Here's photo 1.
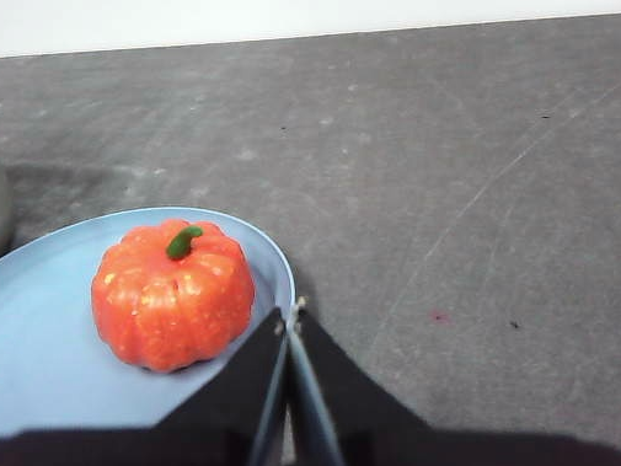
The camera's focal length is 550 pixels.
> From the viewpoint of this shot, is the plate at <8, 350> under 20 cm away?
No.
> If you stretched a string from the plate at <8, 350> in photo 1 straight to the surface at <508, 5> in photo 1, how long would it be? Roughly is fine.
Going straight from the plate at <8, 350> in photo 1 to the surface at <508, 5> in photo 1 covers 68 cm.
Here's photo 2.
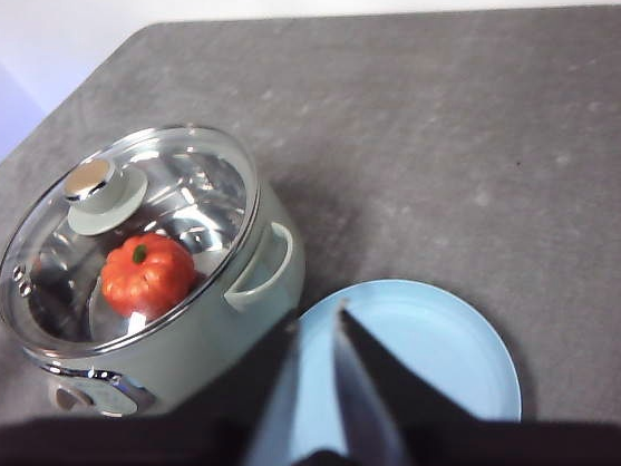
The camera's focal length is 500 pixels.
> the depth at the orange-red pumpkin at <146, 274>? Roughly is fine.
The depth of the orange-red pumpkin at <146, 274> is 43 cm.
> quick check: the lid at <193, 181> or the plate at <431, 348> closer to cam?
The nearer to the camera, of the lid at <193, 181> and the plate at <431, 348>, is the plate.
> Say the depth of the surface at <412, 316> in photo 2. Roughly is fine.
The z-distance from the camera to the surface at <412, 316> in photo 2 is 44 cm.
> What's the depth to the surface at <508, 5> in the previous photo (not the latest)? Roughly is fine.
By my estimate, the surface at <508, 5> in the previous photo (not the latest) is 70 cm from the camera.
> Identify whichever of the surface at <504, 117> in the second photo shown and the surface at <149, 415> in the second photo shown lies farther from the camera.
Comparing how far the surface at <504, 117> in the second photo shown and the surface at <149, 415> in the second photo shown are from the camera, the farther is the surface at <504, 117> in the second photo shown.
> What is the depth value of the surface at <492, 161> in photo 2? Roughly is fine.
The distance from the camera to the surface at <492, 161> in photo 2 comes out to 53 cm.
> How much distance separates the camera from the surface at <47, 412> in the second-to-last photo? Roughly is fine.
By my estimate, the surface at <47, 412> in the second-to-last photo is 27 cm from the camera.
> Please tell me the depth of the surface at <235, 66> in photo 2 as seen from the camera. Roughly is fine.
By my estimate, the surface at <235, 66> in photo 2 is 82 cm from the camera.
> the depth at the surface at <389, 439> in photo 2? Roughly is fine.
The surface at <389, 439> in photo 2 lies at roughly 8 cm from the camera.
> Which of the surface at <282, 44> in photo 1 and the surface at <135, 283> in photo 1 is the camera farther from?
Between the surface at <282, 44> in photo 1 and the surface at <135, 283> in photo 1, the more distant from the lens is the surface at <282, 44> in photo 1.
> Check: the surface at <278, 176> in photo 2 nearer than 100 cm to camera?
Yes.
